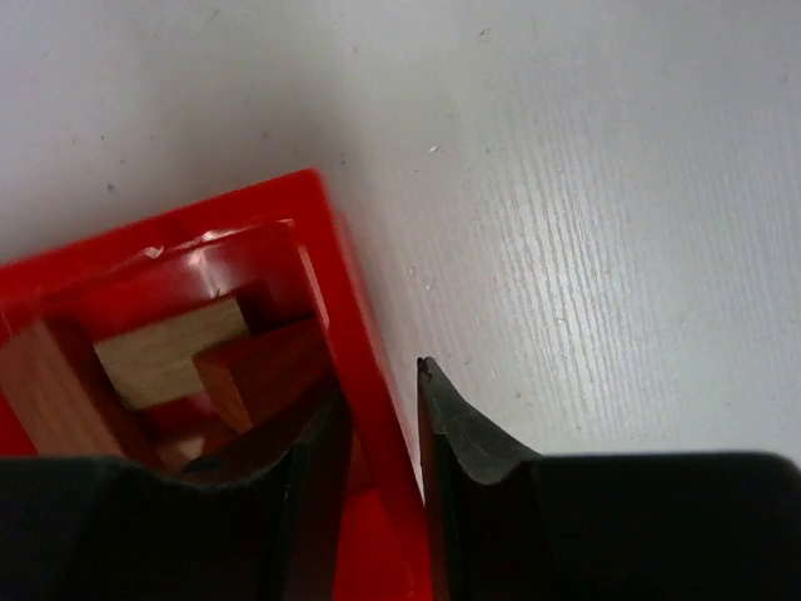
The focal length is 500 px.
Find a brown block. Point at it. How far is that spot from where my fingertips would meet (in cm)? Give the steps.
Where the fingertips would meet: pixel (385, 368), depth ≈ 14.9 cm
Brown block: pixel (148, 366), depth ≈ 16.1 cm
Forward = object depth - fingertip depth = 16.1 - 14.9 = 1.2 cm
Right of the fingertips ≈ -7.8 cm
Down from the fingertips ≈ 0.1 cm
Total distance = √(forward² + right² + down²) = √(1.2² + (-7.8)² + 0.1²) = 7.9 cm
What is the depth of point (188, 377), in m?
0.162
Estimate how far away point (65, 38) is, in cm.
17.2
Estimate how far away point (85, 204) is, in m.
0.185
